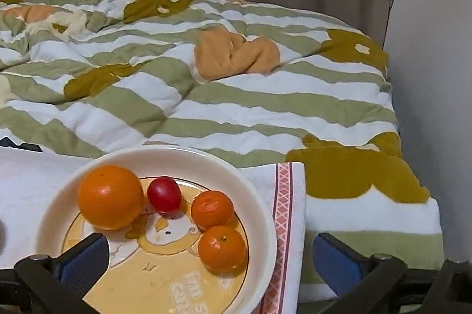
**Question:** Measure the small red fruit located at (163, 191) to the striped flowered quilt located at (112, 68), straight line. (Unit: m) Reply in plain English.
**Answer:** The real-world distance between the small red fruit located at (163, 191) and the striped flowered quilt located at (112, 68) is approximately 0.618 m.

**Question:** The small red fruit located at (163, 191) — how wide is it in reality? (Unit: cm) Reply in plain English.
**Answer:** The estimated width of the small red fruit located at (163, 191) is 3.0 cm.

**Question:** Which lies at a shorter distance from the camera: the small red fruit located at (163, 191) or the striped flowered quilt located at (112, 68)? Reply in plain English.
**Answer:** Out of the small red fruit located at (163, 191) and the striped flowered quilt located at (112, 68), closest to the camera is the small red fruit.

